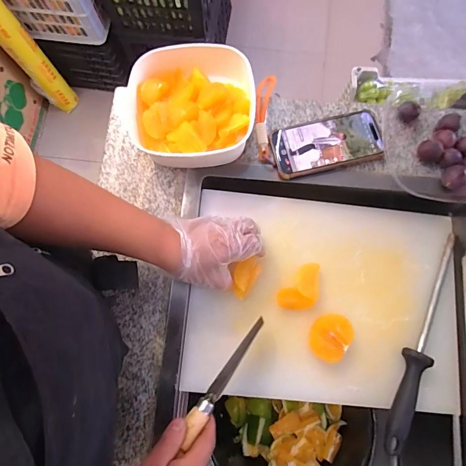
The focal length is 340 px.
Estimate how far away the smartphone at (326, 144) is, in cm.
48.3
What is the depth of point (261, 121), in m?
0.494
